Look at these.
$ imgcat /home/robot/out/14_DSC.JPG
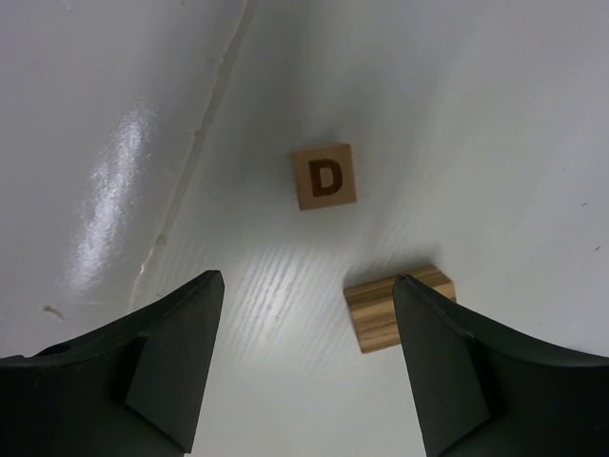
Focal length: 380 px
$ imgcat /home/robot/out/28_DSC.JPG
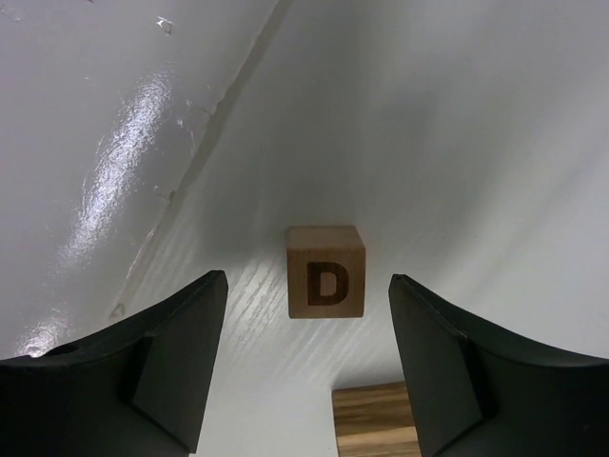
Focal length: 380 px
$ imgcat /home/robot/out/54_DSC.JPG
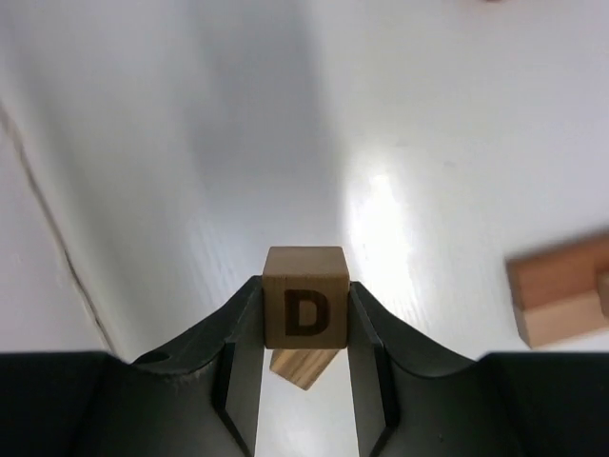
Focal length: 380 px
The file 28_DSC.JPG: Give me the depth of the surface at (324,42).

About 0.142m

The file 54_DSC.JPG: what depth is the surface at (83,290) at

About 0.257m

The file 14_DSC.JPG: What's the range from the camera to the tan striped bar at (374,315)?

About 0.208m

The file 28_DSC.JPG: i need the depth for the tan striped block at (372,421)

About 0.171m

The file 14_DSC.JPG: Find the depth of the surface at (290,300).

About 0.231m

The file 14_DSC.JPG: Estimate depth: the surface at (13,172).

About 0.196m

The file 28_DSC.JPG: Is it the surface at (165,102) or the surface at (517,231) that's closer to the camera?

The surface at (165,102)

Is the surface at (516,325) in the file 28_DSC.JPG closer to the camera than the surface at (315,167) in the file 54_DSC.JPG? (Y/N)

Y

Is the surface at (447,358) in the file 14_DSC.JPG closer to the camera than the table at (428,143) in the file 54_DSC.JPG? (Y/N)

Y

